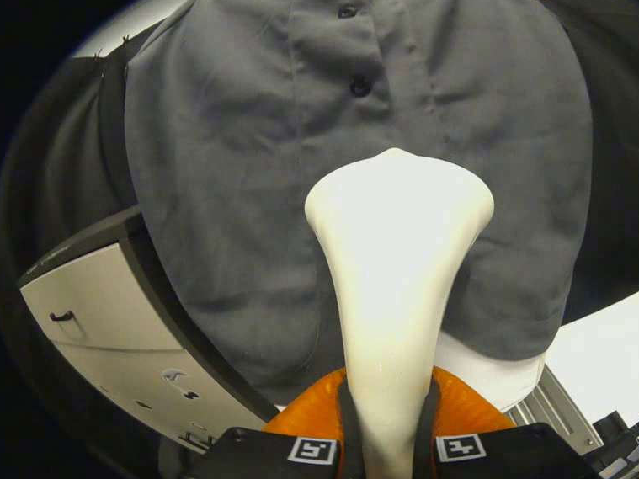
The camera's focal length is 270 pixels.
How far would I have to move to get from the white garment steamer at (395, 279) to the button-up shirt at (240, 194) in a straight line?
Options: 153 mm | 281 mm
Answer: 153 mm
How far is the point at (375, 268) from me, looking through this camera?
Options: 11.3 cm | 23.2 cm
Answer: 11.3 cm
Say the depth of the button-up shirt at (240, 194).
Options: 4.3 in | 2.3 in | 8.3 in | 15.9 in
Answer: 8.3 in
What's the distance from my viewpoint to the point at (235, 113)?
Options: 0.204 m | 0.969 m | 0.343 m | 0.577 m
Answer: 0.204 m
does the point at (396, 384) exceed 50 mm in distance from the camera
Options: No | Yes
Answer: Yes
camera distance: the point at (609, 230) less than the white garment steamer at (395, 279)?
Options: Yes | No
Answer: No
